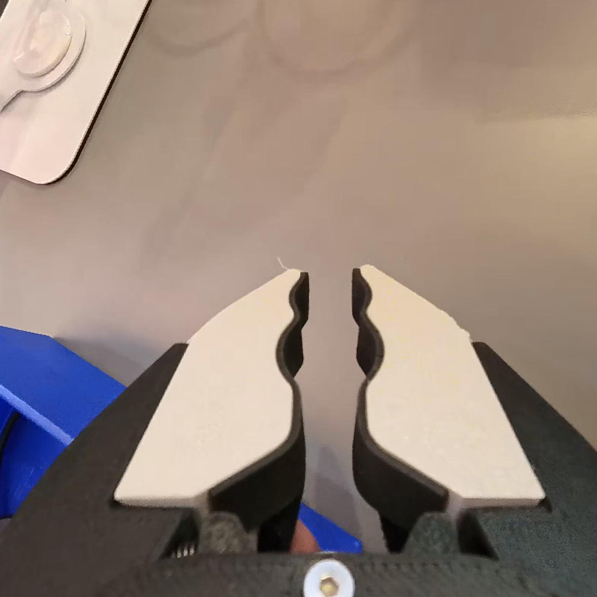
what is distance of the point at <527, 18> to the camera 23.2 cm
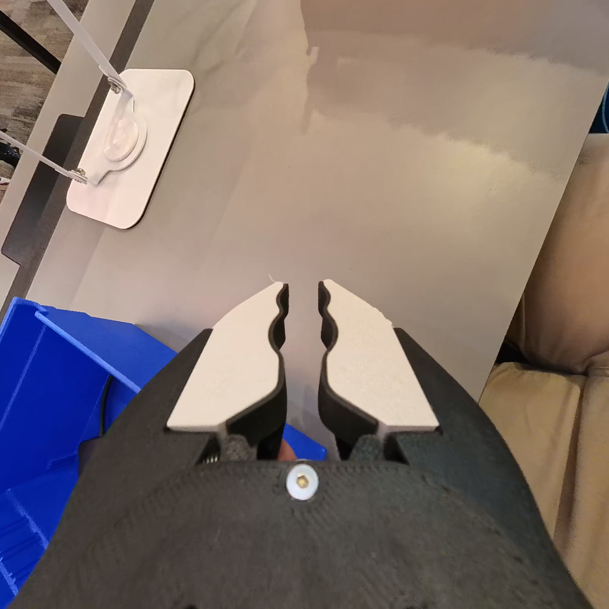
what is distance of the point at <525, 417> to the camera 21.1 cm
